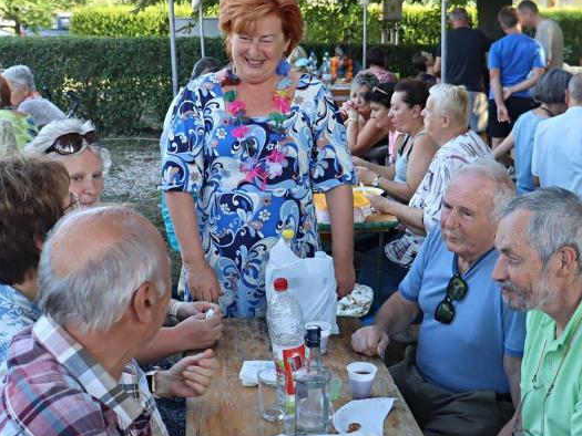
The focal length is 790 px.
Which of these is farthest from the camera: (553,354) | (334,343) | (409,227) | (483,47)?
(483,47)

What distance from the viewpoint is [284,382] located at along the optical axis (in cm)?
219

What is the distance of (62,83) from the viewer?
12835mm

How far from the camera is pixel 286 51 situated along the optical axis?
304cm

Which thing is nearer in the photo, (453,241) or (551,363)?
(551,363)

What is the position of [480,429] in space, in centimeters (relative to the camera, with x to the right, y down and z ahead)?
(62, 69, 254)

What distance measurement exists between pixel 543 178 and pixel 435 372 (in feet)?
9.06

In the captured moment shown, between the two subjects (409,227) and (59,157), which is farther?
(409,227)

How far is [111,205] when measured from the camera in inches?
65.1

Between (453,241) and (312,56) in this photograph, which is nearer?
(453,241)

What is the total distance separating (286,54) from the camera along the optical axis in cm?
308

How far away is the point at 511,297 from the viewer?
2.19 meters

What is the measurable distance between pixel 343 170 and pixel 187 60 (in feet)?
35.1

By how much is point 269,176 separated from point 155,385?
99 centimetres

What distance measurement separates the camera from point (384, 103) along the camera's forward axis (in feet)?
19.7

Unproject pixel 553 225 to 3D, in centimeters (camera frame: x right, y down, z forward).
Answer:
(72, 2, 211)

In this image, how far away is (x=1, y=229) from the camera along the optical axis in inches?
75.5

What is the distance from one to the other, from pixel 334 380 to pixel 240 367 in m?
0.32

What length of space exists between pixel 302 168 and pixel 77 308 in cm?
159

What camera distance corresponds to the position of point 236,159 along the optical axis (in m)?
2.92

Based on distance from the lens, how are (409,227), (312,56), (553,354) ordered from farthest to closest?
(312,56), (409,227), (553,354)

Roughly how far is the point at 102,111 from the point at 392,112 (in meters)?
8.60

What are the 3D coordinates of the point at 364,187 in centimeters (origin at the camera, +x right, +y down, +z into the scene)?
(46, -19, 495)
